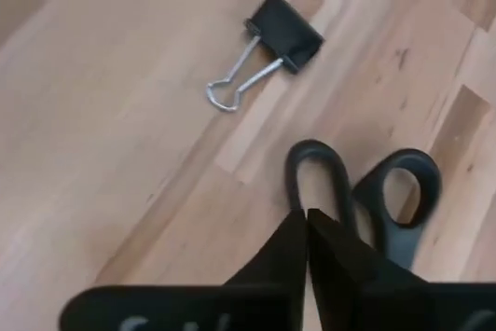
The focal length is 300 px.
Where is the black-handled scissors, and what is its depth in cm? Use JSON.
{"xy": [396, 234], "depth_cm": 13.0}
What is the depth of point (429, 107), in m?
0.153
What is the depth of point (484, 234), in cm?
15.0
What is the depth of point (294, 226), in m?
0.088
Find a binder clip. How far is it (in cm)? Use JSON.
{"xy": [278, 28], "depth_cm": 13.5}
